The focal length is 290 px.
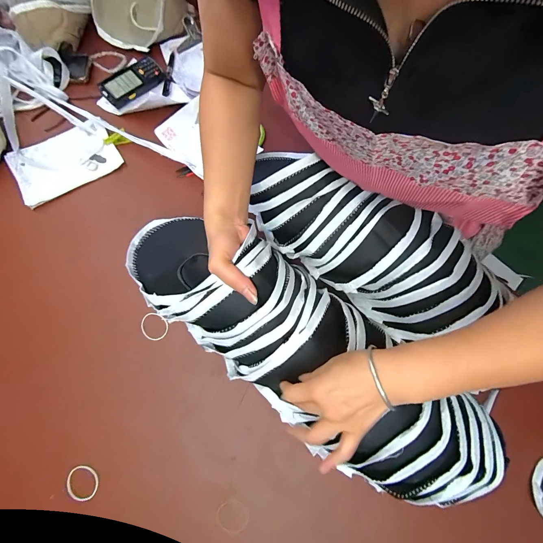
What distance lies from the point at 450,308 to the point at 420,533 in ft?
1.167

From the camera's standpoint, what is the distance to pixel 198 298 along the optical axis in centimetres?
37.0

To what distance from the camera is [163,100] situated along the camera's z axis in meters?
0.673

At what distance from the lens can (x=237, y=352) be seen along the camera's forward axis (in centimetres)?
38.6

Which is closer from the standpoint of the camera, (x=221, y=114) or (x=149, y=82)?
(x=221, y=114)

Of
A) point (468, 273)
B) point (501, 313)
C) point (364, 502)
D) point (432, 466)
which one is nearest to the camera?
point (501, 313)

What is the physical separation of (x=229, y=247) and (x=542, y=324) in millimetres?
331

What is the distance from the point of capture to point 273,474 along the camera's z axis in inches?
18.33

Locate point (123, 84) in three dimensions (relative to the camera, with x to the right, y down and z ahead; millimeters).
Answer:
(-335, -422, 652)

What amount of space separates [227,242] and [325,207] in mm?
166

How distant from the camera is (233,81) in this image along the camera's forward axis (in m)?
0.376

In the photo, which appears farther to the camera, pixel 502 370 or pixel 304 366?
pixel 304 366

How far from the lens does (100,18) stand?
0.662 m

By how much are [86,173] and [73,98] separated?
188mm

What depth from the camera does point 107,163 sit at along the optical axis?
2.030 ft

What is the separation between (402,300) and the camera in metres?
0.418

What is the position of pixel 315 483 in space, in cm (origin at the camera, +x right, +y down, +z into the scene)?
(7.1, 34.2, 46.5)

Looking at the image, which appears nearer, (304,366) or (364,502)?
(304,366)

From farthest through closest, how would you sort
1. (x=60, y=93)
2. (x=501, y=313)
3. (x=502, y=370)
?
(x=60, y=93), (x=501, y=313), (x=502, y=370)

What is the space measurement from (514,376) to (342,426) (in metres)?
0.171

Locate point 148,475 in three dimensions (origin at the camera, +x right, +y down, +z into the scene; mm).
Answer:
(-200, 332, 469)

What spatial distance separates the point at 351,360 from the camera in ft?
1.069

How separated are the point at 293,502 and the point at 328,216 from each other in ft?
1.480
